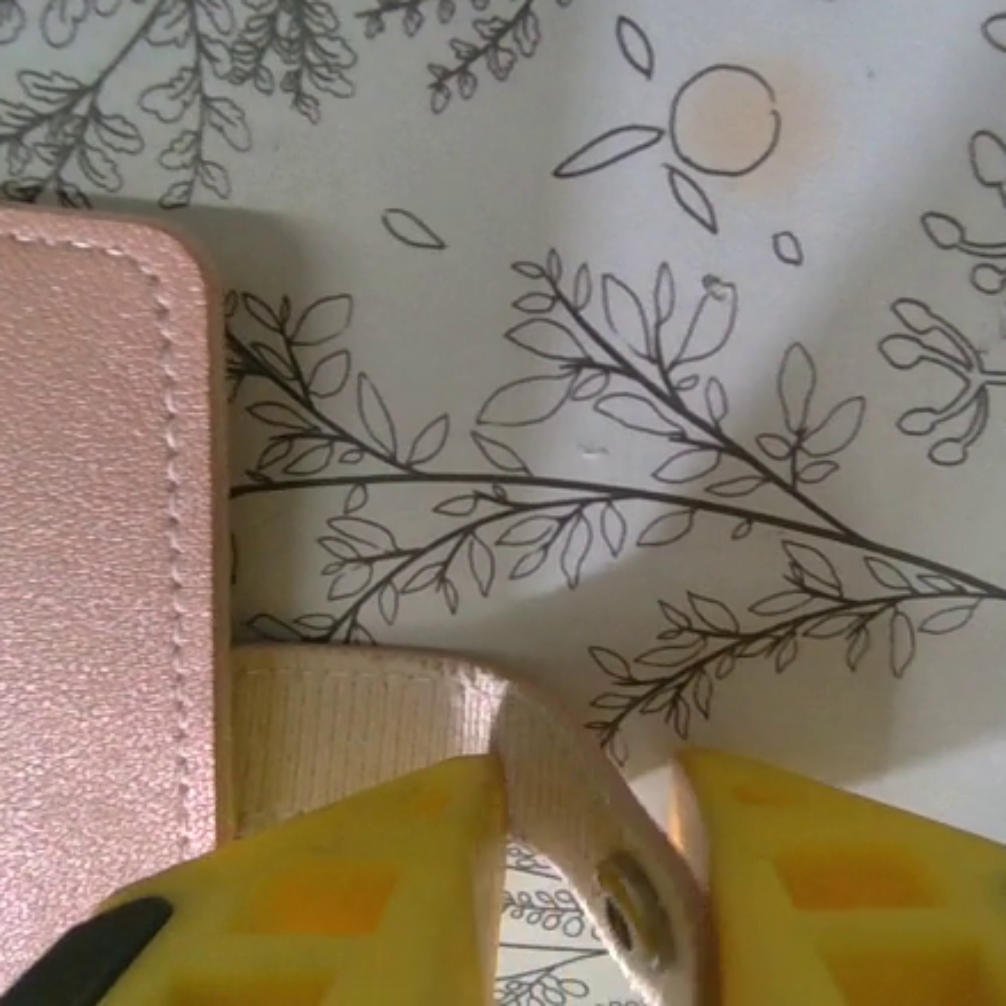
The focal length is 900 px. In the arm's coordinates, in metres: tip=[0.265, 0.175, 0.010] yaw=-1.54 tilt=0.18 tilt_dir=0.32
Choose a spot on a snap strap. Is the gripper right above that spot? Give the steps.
Snap strap: pixel (356, 734)
Spot straight below the gripper: (591, 796)
Error right in the picture: about -0.024 m
Error up in the picture: about 0.009 m
Picture right, in the arm's axes = (cos(yaw), sin(yaw)) = (cos(-1.54), sin(-1.54)) = (0.031, -1.000)
Picture up, in the arm's axes = (-sin(yaw), cos(yaw)) = (1.000, 0.031)
Move = error right * picture right + error up * picture up = -0.024 * (0.031, -1.000) + 0.009 * (1.000, 0.031) = (0.008, 0.024) m
Target = tip + move = (0.265, 0.175) + (0.008, 0.024) = (0.273, 0.199) m
Length of the move = sqrt(0.008^2 + 0.024^2) = 0.025 m
Lined up (within 0.02 m)? 0.025 >= 0.02, so no
